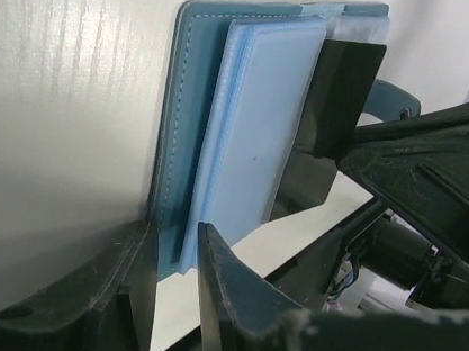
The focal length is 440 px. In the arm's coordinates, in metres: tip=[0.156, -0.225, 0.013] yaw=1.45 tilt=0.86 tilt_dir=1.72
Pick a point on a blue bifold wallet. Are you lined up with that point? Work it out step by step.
Blue bifold wallet: at (244, 56)
Spot straight below the gripper: (165, 220)
Offset right in the image ≈ 0.028 m
Offset up in the image ≈ 0.052 m
Image right, in the arm's axes = (cos(yaw), sin(yaw)) = (cos(1.45), sin(1.45)) = (0.121, 0.993)
Image up, in the arm's axes = (-sin(yaw), cos(yaw)) = (-0.993, 0.121)
Move = offset right * image right + offset up * image up = 0.028 * (0.121, 0.993) + 0.052 * (-0.993, 0.121) = (-0.048, 0.034) m
Goal = tip + move = (0.156, -0.225) + (-0.048, 0.034) = (0.108, -0.191) m
Distance to move = sqrt((-0.048)^2 + 0.034^2) = 0.059 m
Lined up (within 0.02 m)? 0.059 >= 0.02, so no
